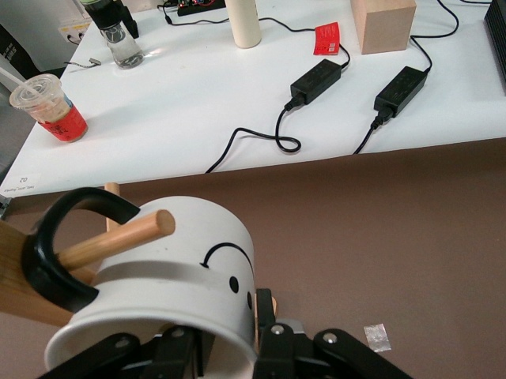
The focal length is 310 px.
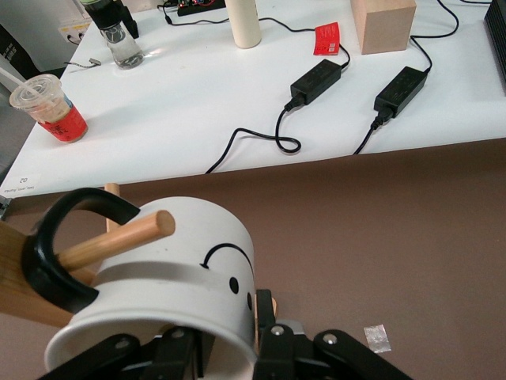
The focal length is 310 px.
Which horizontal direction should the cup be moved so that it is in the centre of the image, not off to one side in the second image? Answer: right
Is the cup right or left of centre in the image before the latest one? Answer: left
